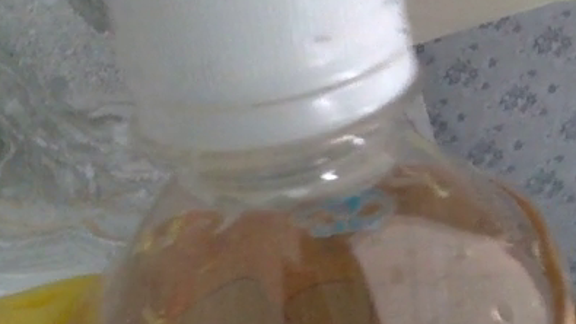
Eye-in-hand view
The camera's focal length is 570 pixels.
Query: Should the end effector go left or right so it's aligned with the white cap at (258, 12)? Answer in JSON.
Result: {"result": "left"}
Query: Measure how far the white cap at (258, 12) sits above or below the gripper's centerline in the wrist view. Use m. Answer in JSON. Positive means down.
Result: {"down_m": -0.048}
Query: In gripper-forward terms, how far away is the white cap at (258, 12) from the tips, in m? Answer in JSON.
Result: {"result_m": 0.007}
